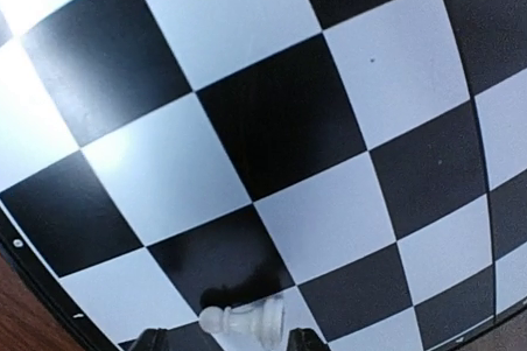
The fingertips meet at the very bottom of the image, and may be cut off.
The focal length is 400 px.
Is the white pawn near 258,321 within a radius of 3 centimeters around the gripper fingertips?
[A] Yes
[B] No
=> A
